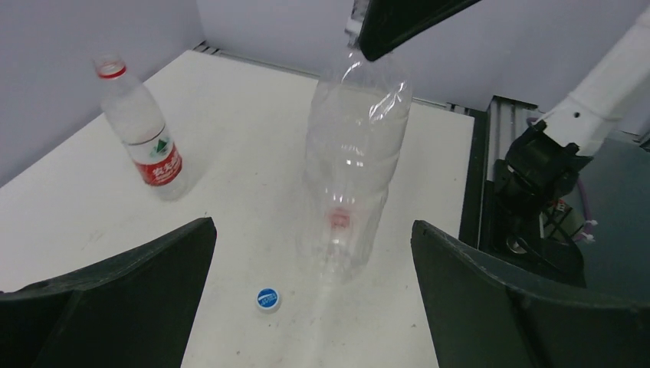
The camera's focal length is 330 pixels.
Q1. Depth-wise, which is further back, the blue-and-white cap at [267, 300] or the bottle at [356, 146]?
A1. the blue-and-white cap

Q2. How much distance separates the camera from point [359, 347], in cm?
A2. 39.0 centimetres

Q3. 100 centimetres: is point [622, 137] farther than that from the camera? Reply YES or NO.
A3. NO

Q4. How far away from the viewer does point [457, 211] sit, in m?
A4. 0.527 metres

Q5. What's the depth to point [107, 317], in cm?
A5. 7.6 centimetres

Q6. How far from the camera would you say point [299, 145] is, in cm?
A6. 61.4 centimetres

